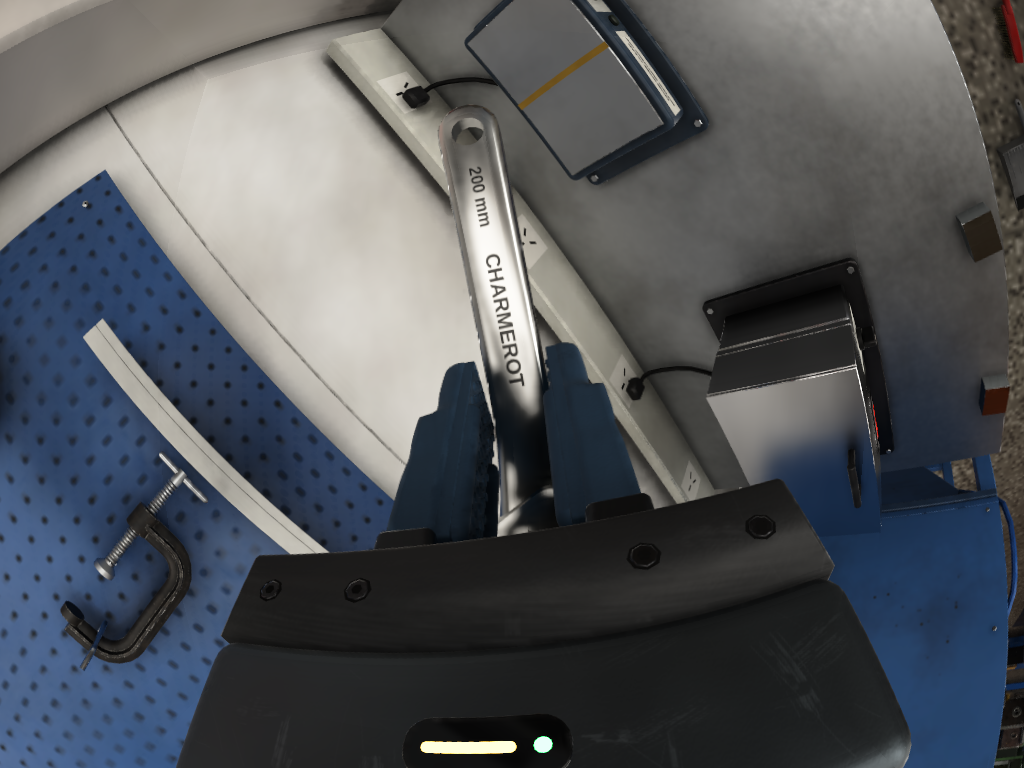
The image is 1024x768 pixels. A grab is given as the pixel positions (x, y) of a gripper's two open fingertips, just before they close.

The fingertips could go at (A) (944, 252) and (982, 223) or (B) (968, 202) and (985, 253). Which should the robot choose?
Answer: B

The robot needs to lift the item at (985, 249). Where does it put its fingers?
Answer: [[962, 253], [991, 202]]

